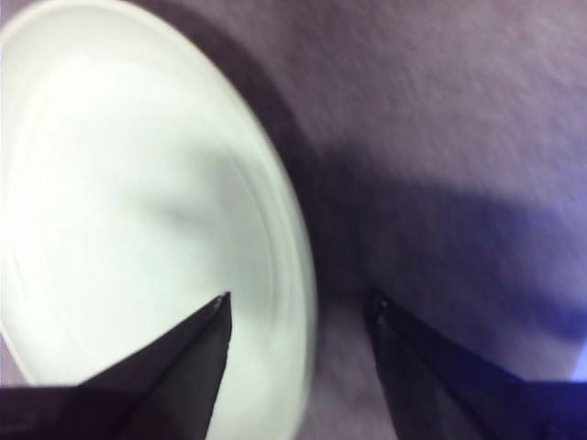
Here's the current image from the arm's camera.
Seen from the wrist camera, the plate @ [138, 211] is offset from the fingertips by 6.7 centimeters left.
The approach-axis offset between the TCP and the plate @ [138, 211] is 5.0 centimeters.
Seen from the wrist camera, the plate @ [138, 211] sits off the gripper axis vertically, at 1.4 centimeters up.
